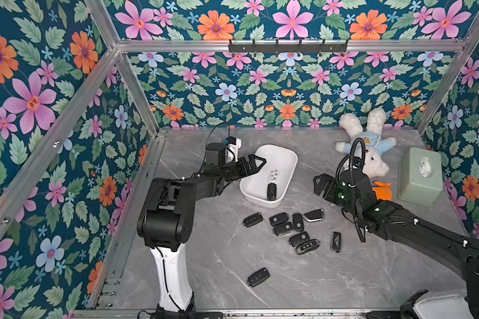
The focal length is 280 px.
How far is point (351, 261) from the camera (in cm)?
86.7
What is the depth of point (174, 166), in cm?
110.0
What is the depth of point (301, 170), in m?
1.091
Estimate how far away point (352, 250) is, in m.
0.893
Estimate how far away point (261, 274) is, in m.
0.833
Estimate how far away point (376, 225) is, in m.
0.619
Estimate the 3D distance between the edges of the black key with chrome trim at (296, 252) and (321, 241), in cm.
8.8
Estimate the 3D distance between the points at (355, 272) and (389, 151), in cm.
45.8
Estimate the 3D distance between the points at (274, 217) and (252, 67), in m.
0.552
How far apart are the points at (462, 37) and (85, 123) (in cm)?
124.9
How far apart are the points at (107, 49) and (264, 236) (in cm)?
81.7
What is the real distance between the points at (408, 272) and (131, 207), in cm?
96.4
